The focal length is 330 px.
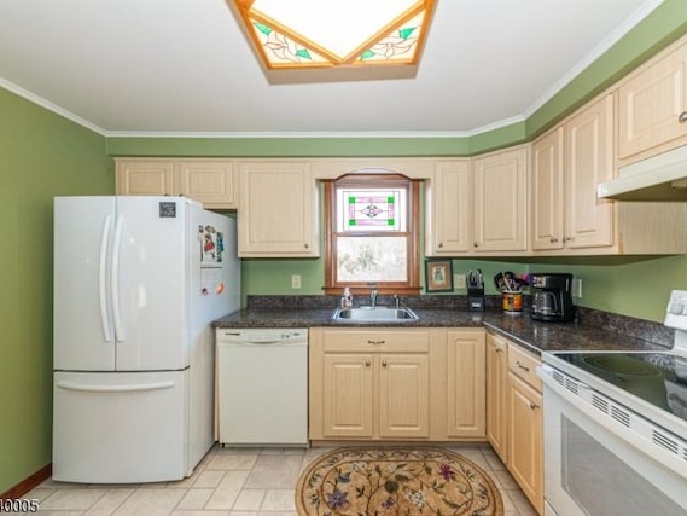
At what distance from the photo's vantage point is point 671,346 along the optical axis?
145 centimetres

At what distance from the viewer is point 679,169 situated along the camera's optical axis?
96 centimetres

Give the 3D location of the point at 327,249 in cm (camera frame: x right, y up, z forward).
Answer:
(-13, 7, 287)

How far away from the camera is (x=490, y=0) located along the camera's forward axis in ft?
3.98

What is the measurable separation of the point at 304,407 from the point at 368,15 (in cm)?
221

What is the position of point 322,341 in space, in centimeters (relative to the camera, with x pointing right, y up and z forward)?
(-14, -57, 225)

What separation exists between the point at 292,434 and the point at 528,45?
2.62 meters

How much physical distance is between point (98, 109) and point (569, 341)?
313 centimetres

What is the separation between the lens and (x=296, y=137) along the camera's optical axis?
8.40 ft

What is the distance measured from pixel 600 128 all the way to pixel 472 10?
2.85 ft

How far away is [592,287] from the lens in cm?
202

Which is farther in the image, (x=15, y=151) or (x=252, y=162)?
(x=252, y=162)

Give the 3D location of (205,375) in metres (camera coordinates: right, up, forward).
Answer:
(-0.91, -0.78, 2.23)

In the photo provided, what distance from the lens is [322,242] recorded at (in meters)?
2.87

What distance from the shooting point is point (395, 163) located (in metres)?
2.57

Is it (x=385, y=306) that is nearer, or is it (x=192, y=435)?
(x=192, y=435)

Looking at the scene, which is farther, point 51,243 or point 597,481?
point 51,243

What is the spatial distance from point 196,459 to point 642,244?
2.74m

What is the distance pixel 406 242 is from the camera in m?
2.86

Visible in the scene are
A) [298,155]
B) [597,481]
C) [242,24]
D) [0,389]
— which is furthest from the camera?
[298,155]

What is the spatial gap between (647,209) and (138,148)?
10.6 ft

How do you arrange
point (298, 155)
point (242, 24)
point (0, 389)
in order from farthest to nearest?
point (298, 155) → point (0, 389) → point (242, 24)

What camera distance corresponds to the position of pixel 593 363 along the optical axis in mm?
1279
